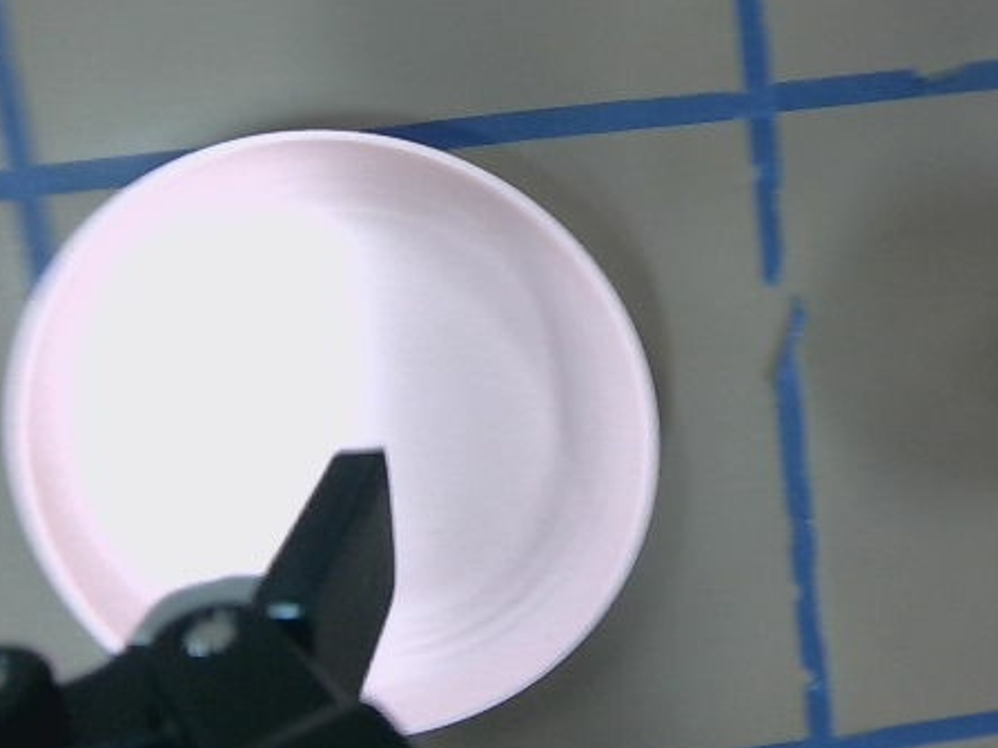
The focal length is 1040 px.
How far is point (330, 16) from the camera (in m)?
0.337
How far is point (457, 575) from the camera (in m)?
0.360
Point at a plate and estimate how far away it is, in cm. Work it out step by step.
Position in the image: (284, 301)
Edges: (20, 329), (651, 505)
Size in pixels = sqrt((651 - 20)^2 + (505 - 329)^2) = 655 px
True size: about 20.1 cm
Distance from the camera = focal length * true size / size in pixels = 1040 * 20.1 / 655 = 31.9 cm
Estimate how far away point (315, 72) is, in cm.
33.9
